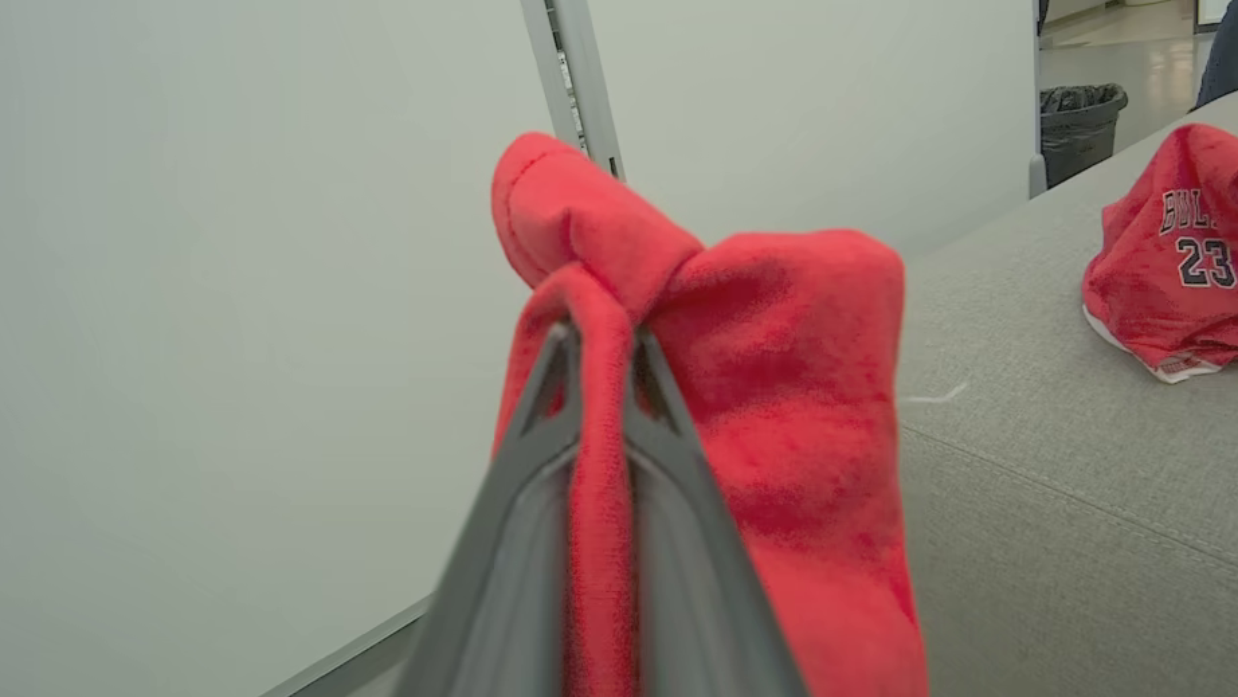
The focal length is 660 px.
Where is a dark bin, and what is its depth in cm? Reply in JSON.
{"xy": [1081, 126], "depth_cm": 127.3}
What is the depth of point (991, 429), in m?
0.422
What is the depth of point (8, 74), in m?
0.502
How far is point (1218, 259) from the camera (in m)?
0.381
